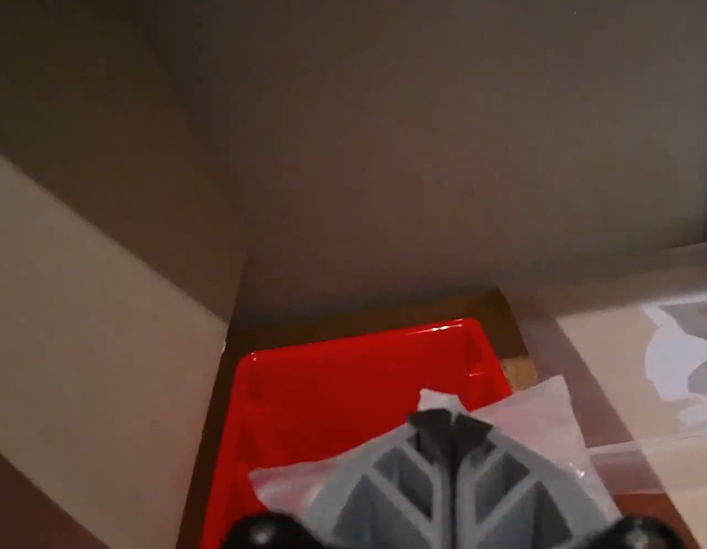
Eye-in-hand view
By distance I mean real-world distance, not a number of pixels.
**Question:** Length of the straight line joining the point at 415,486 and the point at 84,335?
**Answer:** 3.9 in.

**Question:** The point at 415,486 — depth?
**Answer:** 4.1 in.

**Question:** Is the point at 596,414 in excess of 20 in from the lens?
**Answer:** No.

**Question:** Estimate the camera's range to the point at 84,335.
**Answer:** 5.9 in.

